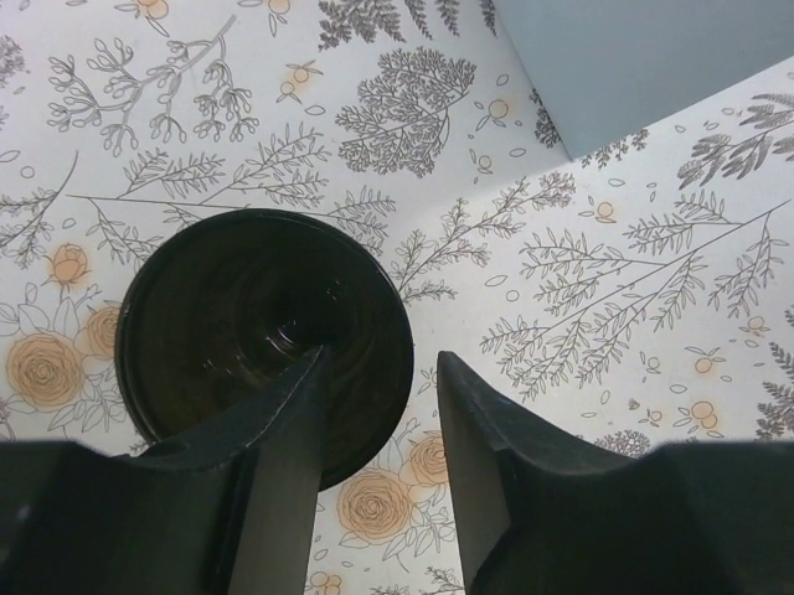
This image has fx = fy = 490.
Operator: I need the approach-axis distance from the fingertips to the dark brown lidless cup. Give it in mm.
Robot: 40 mm.
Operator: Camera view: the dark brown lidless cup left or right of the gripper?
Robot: Left.
